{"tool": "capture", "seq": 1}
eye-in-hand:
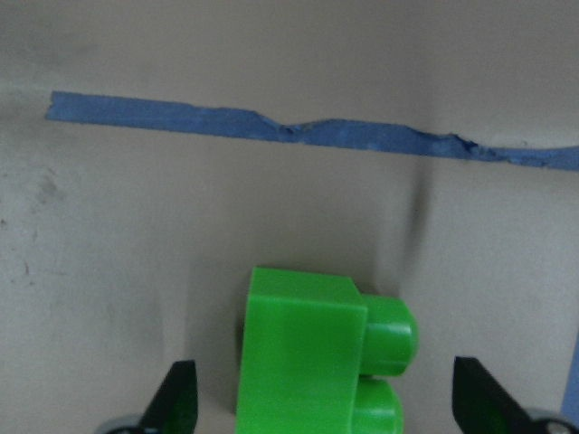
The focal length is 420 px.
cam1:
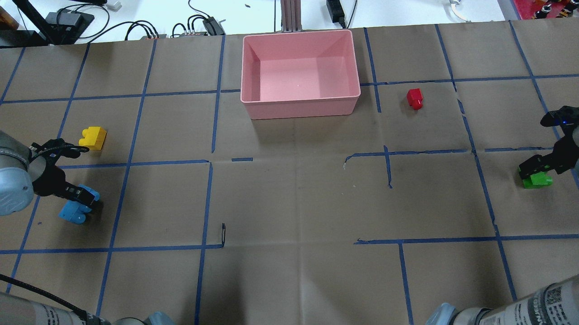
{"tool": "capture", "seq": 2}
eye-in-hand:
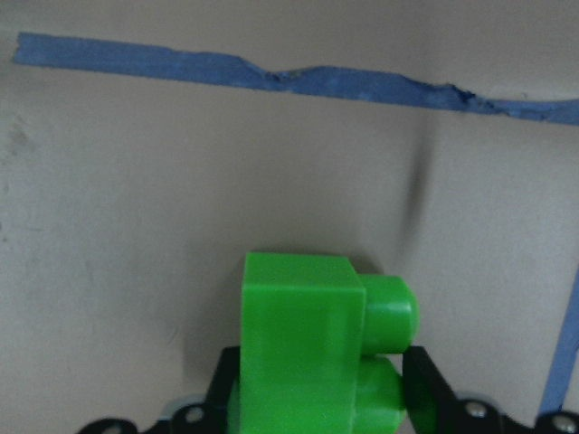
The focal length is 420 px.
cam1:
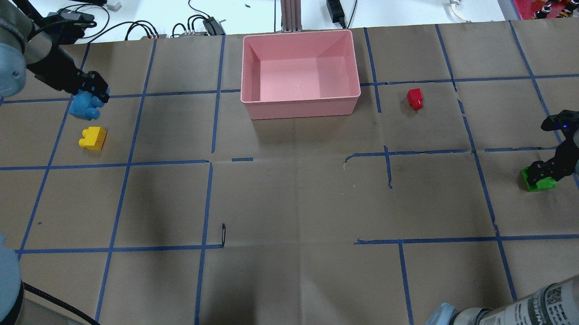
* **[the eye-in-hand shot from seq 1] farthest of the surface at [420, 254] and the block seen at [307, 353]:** surface at [420, 254]
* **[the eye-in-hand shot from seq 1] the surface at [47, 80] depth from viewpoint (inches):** 5.8
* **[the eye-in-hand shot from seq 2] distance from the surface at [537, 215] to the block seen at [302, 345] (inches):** 4.0
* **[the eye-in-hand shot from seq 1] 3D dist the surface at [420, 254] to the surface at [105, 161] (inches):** 4.8
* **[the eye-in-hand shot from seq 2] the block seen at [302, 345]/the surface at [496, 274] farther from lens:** surface at [496, 274]
